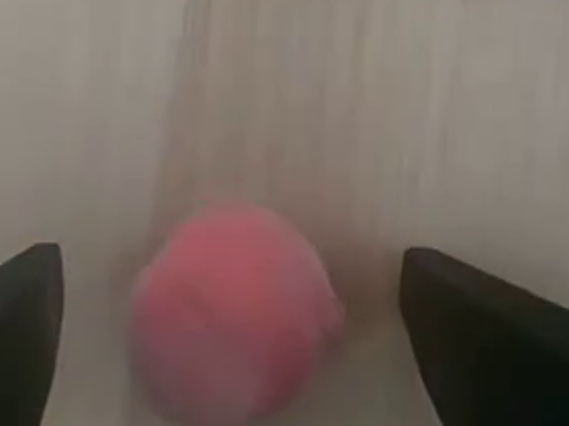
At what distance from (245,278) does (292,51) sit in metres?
0.041

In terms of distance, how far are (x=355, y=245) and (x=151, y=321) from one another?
1.48 inches

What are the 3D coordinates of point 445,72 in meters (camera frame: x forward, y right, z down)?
(0.112, 0.026, -0.023)

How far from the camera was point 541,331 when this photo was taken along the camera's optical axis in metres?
0.081

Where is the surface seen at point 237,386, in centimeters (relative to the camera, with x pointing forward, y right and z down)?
(9.0, -0.7, 2.3)

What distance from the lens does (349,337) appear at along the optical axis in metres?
0.113

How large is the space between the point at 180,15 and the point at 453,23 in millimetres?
45

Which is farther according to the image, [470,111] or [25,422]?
[470,111]

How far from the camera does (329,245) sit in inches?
4.42

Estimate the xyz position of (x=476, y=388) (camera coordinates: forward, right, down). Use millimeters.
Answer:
(92, 24, 22)

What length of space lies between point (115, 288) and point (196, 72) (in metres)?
0.039

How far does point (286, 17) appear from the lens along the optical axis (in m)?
0.111

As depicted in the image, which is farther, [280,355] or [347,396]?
[347,396]

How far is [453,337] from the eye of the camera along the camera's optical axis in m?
0.097

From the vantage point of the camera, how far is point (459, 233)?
0.113 m

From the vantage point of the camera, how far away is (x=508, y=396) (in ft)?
0.280

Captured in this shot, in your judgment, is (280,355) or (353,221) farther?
(353,221)

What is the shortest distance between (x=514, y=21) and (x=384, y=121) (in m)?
0.026

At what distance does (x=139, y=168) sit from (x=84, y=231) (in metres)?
0.015

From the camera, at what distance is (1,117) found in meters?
0.111

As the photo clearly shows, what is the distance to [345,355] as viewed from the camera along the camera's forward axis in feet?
0.370
